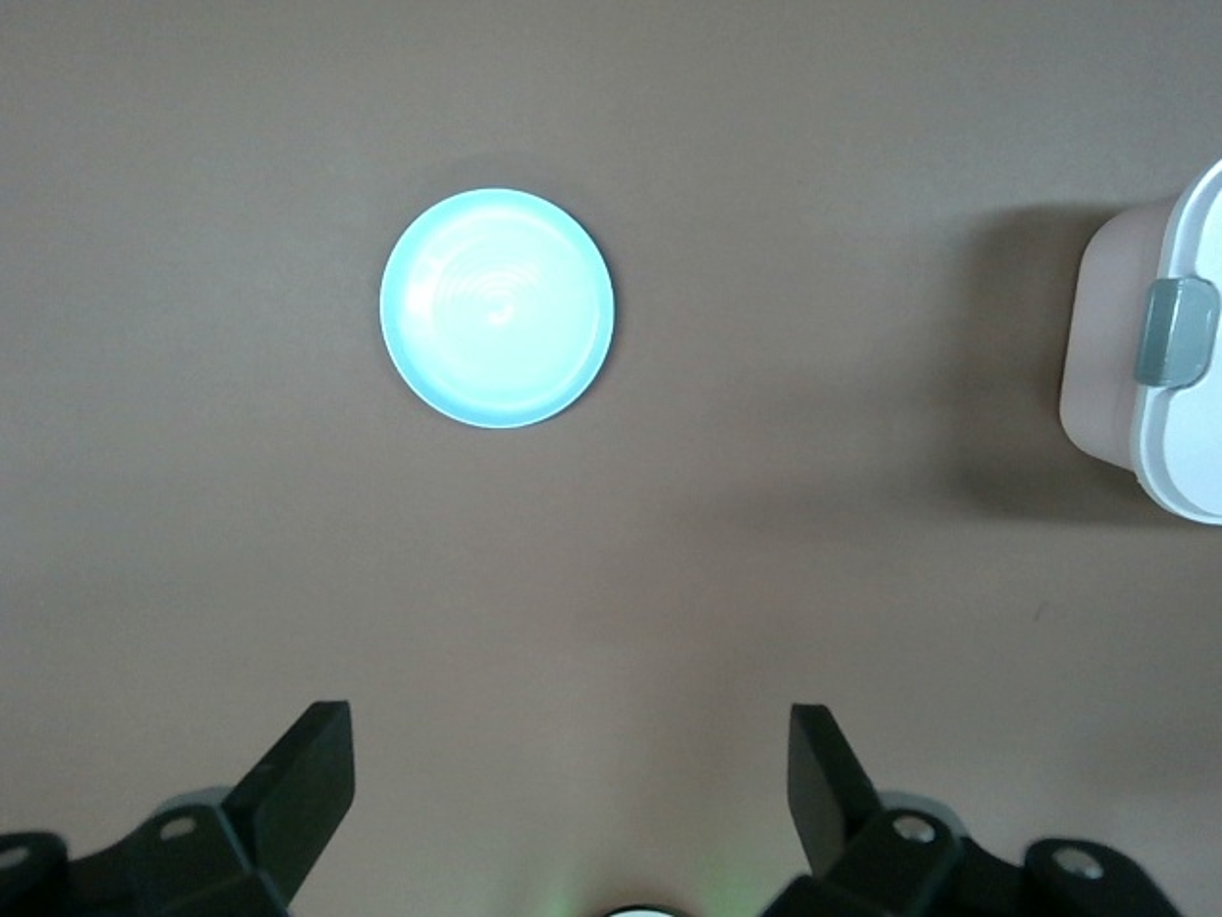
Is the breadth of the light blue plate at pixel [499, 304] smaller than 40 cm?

Yes

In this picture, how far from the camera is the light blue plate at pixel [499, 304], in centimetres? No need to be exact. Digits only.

59

